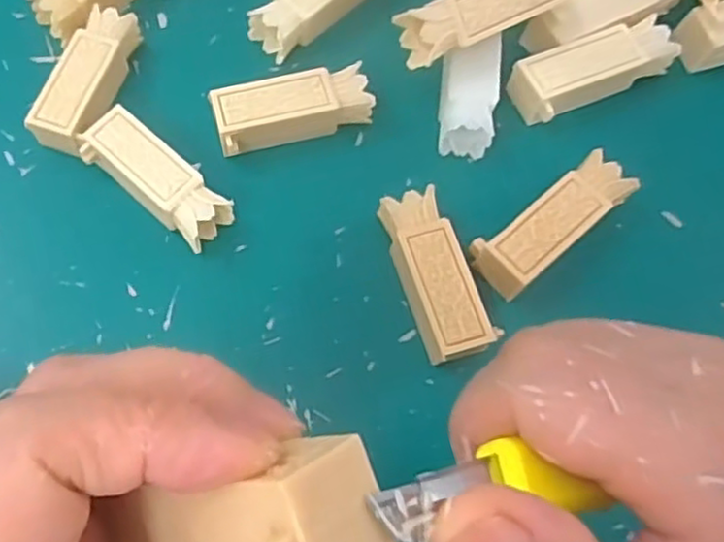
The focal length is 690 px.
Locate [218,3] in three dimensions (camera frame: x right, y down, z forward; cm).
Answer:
(-6.4, -11.9, 30.0)

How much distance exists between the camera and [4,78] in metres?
0.275

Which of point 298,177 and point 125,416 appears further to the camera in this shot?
point 298,177

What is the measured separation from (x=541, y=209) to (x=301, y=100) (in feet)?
0.320

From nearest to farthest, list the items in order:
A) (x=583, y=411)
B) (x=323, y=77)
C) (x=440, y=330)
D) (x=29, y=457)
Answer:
(x=29, y=457), (x=583, y=411), (x=440, y=330), (x=323, y=77)

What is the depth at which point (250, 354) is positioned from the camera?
0.250 m

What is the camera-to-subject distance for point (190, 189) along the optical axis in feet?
0.817

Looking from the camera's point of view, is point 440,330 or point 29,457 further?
point 440,330

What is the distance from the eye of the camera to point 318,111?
268 mm

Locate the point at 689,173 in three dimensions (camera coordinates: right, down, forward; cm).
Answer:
(12.6, -3.9, 29.7)

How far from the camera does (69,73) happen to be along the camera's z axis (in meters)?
0.258

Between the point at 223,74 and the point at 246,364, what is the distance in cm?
12.6

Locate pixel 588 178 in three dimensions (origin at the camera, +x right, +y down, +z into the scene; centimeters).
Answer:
(8.0, -3.4, 26.9)

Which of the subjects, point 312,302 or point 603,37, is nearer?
point 312,302

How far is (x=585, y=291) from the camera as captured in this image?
273mm

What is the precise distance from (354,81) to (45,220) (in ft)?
0.438

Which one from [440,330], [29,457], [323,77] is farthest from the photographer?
[323,77]

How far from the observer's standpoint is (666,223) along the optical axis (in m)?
0.288

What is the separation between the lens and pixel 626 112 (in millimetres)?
303

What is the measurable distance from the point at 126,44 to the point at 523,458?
22.5 cm

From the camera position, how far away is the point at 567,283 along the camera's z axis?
27.3 cm

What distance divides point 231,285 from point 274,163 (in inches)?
2.14
